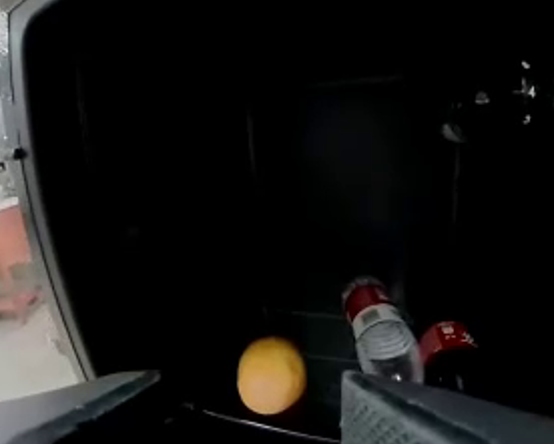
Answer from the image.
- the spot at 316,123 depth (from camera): 41.2 cm
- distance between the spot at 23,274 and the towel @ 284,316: no towel in view
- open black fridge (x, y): 165,211
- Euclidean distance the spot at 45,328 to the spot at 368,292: 207.2 cm
